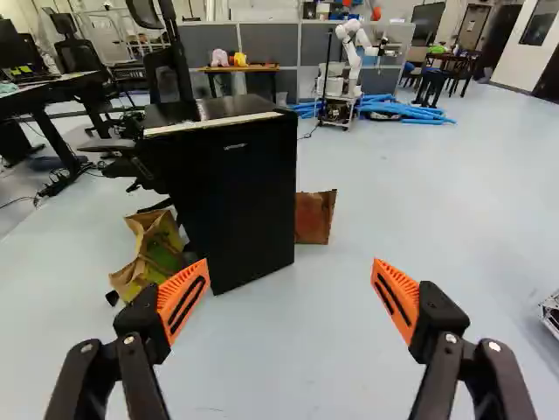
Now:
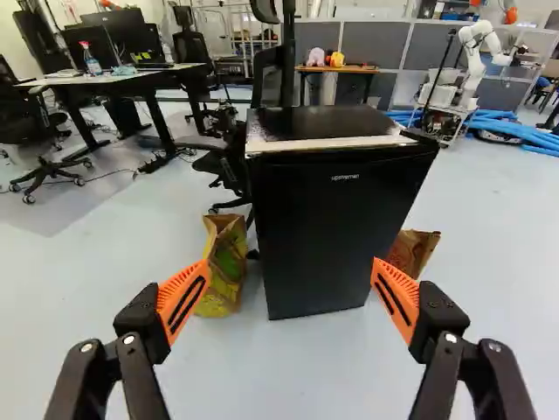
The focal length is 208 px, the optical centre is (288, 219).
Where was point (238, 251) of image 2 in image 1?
[172, 246]
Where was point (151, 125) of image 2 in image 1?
[45, 145]
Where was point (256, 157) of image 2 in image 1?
[154, 139]
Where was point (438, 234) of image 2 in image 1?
[335, 190]
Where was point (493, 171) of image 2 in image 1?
[381, 142]
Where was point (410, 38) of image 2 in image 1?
[301, 37]
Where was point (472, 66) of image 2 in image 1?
[350, 58]
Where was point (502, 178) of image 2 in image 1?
[388, 146]
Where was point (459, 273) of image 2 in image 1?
[363, 220]
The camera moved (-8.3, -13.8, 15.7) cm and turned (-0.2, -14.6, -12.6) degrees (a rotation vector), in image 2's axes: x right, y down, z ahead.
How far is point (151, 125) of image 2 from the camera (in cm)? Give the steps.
Same point in image 1: (45, 145)
Lens distortion: too large to triangulate
Estimated depth ~ 326.2 cm
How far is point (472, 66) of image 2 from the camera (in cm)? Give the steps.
Same point in image 1: (350, 58)
Lens distortion: too large to triangulate
Estimated depth ~ 198.0 cm
